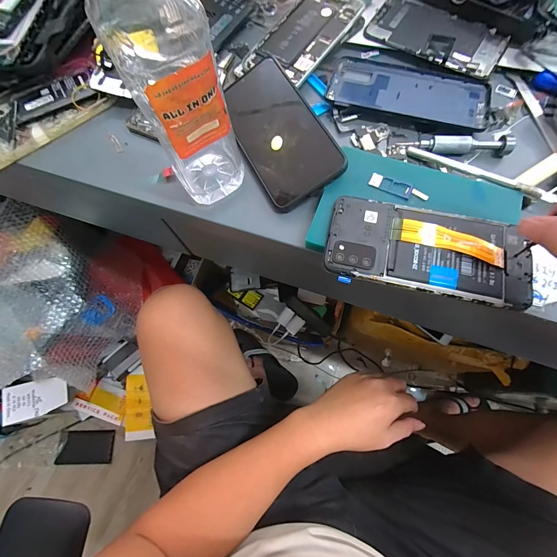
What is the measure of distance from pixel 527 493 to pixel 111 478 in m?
0.976

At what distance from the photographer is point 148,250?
2.807ft

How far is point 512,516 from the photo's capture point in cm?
37.7

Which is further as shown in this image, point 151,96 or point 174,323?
point 174,323

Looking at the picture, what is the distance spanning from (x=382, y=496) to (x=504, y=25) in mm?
610

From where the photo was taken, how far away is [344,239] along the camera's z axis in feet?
0.808

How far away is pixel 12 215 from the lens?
2.053 feet

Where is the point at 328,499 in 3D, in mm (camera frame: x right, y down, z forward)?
(71, 312, 419)

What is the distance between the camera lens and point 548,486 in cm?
38.4

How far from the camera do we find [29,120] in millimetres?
322

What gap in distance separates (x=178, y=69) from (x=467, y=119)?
28.0 cm

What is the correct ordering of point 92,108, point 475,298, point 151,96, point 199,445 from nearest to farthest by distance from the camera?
point 151,96, point 475,298, point 92,108, point 199,445

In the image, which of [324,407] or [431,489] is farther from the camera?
[431,489]

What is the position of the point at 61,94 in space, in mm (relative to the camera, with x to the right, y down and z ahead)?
(-240, -204, 327)

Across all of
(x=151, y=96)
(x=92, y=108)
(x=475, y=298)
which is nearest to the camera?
(x=151, y=96)

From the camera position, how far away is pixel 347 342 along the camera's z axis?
3.079 ft

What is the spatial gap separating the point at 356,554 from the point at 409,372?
657 mm

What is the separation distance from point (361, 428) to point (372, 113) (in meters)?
0.352

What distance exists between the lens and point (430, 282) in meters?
0.233

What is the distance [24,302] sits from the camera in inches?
24.43

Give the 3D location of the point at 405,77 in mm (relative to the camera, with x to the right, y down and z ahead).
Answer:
(138, -219, 322)

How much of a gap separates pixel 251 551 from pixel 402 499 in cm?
23.1

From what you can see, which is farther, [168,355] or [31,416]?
[31,416]
